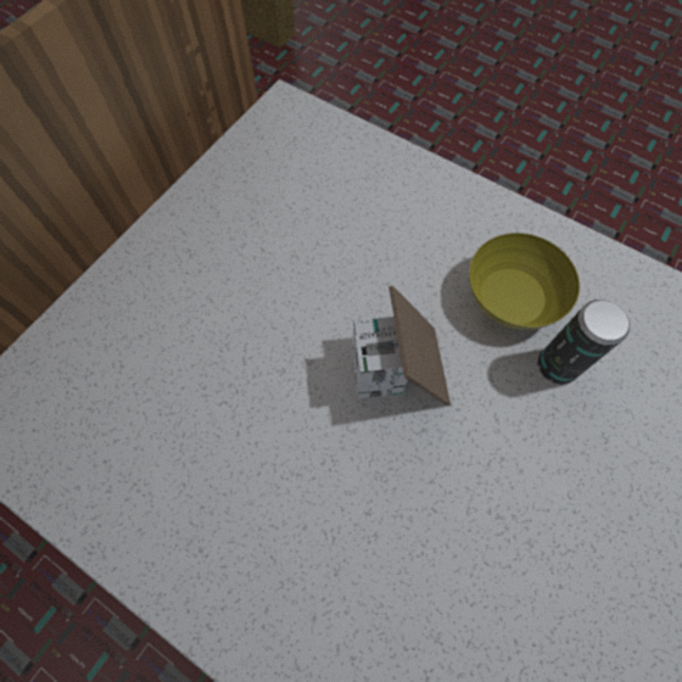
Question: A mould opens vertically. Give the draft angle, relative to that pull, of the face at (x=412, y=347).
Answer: around 29 deg

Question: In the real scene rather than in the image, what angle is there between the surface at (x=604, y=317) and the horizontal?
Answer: around 0 deg

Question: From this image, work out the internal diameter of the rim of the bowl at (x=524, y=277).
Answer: around 5.4 inches

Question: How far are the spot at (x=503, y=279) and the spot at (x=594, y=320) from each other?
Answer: around 7.3 inches

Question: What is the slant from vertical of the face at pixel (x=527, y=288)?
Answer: around 90 deg

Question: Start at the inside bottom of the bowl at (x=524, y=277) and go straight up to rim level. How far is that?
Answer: around 1.9 inches

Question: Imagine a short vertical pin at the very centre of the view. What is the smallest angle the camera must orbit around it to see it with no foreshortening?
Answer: around 66 deg

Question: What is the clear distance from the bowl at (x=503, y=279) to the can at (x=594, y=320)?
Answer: around 0.5 inches

